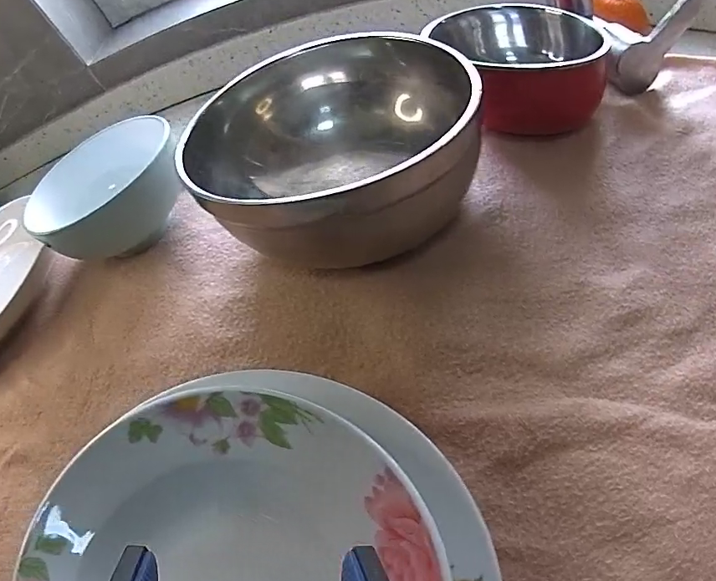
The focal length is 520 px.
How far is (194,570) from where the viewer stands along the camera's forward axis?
0.176m

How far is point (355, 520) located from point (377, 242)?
0.362 ft

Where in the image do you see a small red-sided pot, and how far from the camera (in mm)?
[530,68], 237 mm

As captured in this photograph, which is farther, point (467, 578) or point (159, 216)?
point (159, 216)

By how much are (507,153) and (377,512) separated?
0.708 feet

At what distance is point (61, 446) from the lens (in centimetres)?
23.6

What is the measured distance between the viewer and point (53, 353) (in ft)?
0.917

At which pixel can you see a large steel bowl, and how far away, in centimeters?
[329, 147], 27.0 centimeters

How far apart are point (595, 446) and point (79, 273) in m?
0.323

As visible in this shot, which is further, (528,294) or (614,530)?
(528,294)

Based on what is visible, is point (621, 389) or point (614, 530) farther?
point (621, 389)

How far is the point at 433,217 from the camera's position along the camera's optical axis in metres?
0.216

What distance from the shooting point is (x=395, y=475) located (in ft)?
0.503

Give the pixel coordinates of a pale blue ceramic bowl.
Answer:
(104,189)

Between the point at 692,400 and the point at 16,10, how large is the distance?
0.622 meters

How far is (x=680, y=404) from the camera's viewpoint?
18.1 cm

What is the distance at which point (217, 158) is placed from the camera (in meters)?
0.254

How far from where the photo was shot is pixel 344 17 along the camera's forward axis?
1.505ft

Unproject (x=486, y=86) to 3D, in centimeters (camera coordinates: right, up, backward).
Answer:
(7.2, 11.1, -25.8)

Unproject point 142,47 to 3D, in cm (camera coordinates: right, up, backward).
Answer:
(-20.3, 27.0, -47.1)
